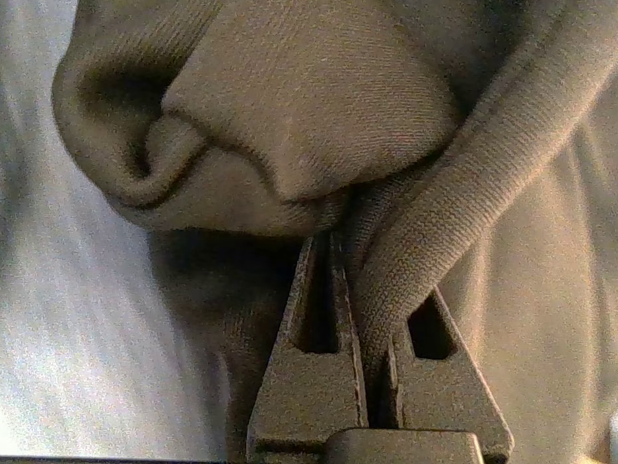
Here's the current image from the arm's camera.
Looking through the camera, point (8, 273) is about 9.8 centimetres away.
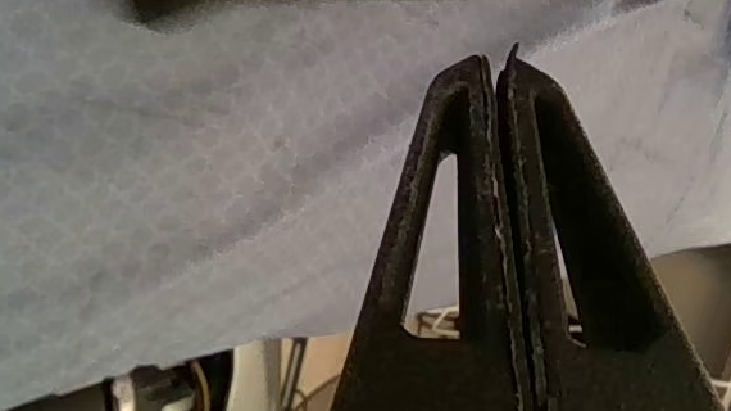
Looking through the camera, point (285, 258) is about 28.1 centimetres away.
